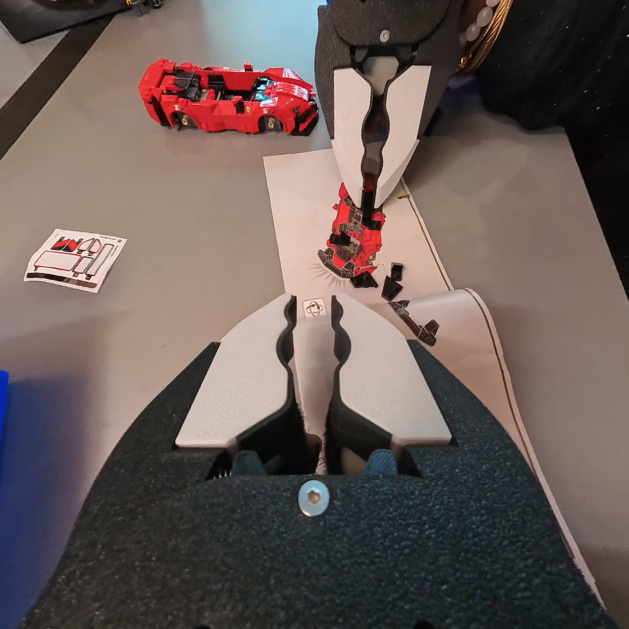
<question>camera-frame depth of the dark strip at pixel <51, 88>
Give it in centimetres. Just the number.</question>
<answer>31.1</answer>
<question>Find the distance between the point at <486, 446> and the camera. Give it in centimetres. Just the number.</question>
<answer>6.2</answer>
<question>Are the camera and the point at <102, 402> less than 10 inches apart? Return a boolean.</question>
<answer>true</answer>
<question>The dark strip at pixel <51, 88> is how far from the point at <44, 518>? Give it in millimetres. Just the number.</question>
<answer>443</answer>
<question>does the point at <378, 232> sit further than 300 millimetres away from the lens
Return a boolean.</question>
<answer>false</answer>
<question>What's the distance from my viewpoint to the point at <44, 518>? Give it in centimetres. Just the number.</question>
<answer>15.0</answer>
